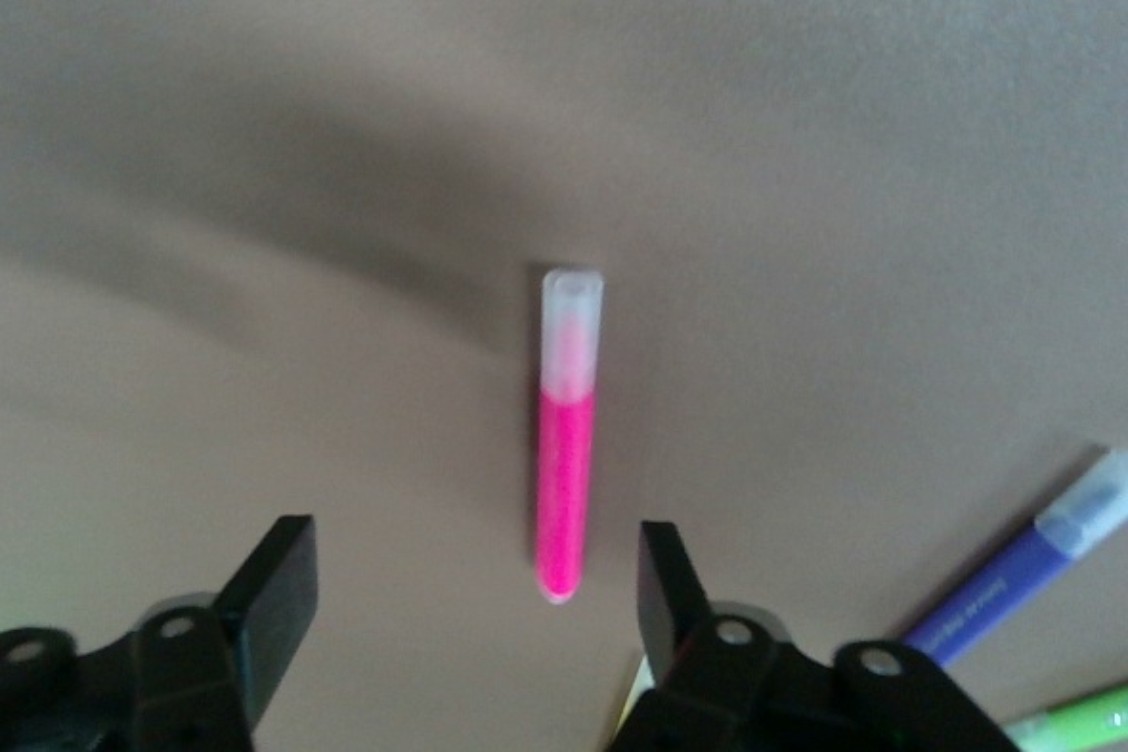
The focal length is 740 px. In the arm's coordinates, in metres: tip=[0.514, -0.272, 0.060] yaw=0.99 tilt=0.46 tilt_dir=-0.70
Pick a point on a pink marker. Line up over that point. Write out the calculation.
Pink marker: pixel (566, 442)
Where the gripper would land: (498, 394)
Error right in the picture ≈ 0.020 m
Error up in the picture ≈ -0.013 m
Picture right, in the arm's axes = (cos(yaw), sin(yaw)) = (cos(0.99), sin(0.99)) = (0.549, 0.836)
Picture up, in the arm's axes = (-sin(yaw), cos(yaw)) = (-0.836, 0.549)
Move = error right * picture right + error up * picture up = 0.020 * (0.549, 0.836) + (-0.013) * (-0.836, 0.549) = (0.022, 0.010) m
Goal = tip + move = (0.514, -0.272) + (0.022, 0.010) = (0.536, -0.262) m
Length of the move = sqrt(0.022^2 + 0.010^2) = 0.024 m
Already lined up (within 0.02 m)? 0.024 >= 0.02, so no
